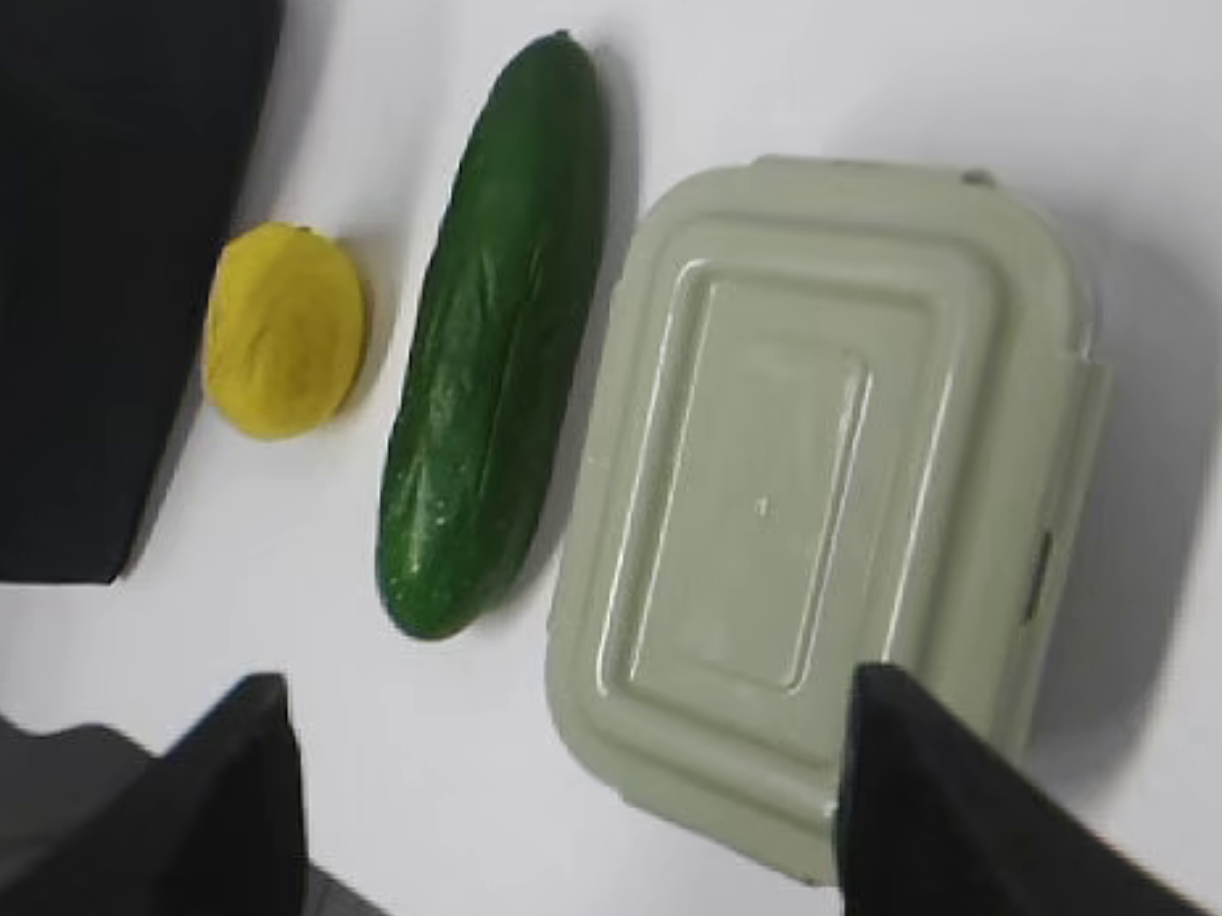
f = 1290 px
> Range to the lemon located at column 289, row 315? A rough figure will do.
0.39 metres
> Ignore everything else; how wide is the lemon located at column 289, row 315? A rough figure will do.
0.05 metres
